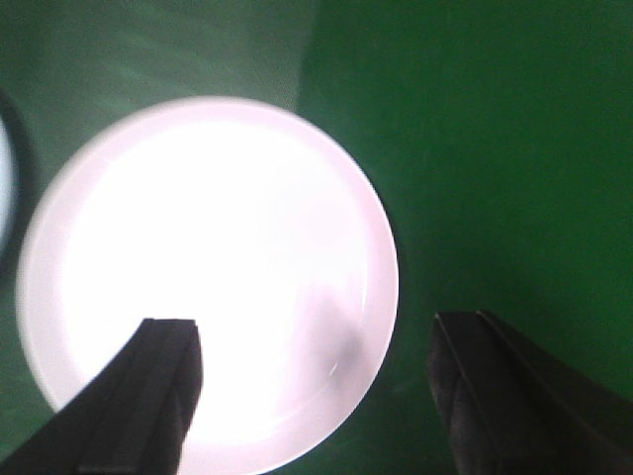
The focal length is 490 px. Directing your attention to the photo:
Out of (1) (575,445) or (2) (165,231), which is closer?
(1) (575,445)

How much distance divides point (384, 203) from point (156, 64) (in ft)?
0.48

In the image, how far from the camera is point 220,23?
275 mm

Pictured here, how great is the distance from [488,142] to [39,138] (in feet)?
0.80

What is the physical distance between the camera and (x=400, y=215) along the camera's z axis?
0.26m

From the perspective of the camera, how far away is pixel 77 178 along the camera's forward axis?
26.0cm

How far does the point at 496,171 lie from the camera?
0.841 ft

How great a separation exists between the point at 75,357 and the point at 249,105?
0.16 m

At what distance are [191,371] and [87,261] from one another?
183 mm

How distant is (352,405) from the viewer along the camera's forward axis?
24.0cm

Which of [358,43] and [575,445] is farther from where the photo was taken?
[358,43]

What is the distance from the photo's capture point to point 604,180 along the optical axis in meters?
0.25

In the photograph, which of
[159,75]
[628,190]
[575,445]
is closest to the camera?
[575,445]

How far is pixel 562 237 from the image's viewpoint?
0.25 m

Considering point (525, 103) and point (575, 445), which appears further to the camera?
point (525, 103)

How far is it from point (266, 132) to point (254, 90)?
1.16 inches

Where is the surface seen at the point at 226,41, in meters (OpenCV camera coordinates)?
(-0.048, -0.100, 0.274)

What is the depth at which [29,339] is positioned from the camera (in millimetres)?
254

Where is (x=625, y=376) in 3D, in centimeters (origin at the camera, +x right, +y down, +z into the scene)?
(15.3, 7.6, 24.2)

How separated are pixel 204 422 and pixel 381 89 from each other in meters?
0.20

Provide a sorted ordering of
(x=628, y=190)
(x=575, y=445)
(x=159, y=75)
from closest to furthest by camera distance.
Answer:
(x=575, y=445) → (x=628, y=190) → (x=159, y=75)

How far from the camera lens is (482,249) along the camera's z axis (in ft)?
0.83

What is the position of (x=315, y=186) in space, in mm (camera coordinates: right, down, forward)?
(0, -18, 256)
